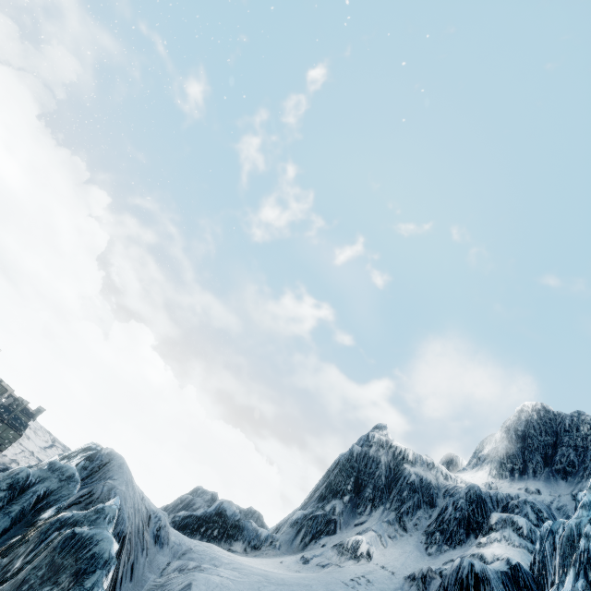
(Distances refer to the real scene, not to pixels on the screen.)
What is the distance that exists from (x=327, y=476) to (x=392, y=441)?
246 inches

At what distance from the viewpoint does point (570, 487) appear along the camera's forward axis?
19156mm

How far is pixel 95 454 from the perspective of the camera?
827cm

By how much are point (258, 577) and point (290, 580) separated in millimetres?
1705

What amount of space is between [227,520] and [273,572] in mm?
6231

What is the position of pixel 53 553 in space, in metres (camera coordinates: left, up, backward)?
(3.84, -4.09, -4.68)

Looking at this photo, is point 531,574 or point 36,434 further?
point 36,434

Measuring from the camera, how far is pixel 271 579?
1057 cm

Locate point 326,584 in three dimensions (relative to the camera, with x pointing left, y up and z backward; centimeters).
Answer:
(-119, -1110, -1133)

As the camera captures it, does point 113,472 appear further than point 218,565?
No

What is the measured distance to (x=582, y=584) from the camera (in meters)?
6.91

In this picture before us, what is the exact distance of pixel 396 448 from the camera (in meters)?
23.8

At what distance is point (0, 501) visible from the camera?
568cm

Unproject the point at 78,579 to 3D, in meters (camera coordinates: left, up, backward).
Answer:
(3.28, -4.30, -4.47)

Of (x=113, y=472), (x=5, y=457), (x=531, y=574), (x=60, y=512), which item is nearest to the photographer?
(x=60, y=512)

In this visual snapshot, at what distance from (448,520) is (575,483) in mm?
10467

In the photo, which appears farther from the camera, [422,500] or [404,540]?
[422,500]

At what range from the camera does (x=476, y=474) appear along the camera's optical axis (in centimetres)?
2325

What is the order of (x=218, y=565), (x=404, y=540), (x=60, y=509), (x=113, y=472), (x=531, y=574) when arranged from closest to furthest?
1. (x=60, y=509)
2. (x=113, y=472)
3. (x=218, y=565)
4. (x=531, y=574)
5. (x=404, y=540)

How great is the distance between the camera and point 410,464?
22406 millimetres

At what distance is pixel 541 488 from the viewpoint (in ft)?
64.6

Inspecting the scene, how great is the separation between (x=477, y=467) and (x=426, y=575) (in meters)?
16.8

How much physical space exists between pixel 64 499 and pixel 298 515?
16213mm
